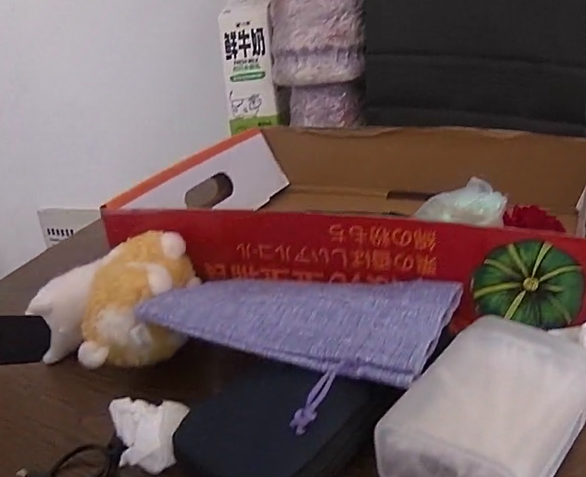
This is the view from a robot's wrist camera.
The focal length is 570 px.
What's the depth of the spot at 383,422 in this frame? Measure in cm. Tell me briefly.
I'd say 19.4 cm.
Depth reading at the spot at 473,4? Measure in cm. Tell me briefly.
54.3 cm or so.
Kindly provide the distance between the spot at 228,226 and the spot at 435,232. Measure in cm. Tell me briefly.
12.4 cm
For the log: distance between the spot at 473,4 and the spot at 370,323? Measure in cm. Tell me briefly.
Close to 44.2 cm.
Which is nearer to the camera, would you say: the spot at 137,462 or the spot at 228,226? Tell me briefly.
The spot at 137,462, by the look of it.
Is the spot at 367,415 further back in the scene than the spot at 435,232? Yes or no?
No
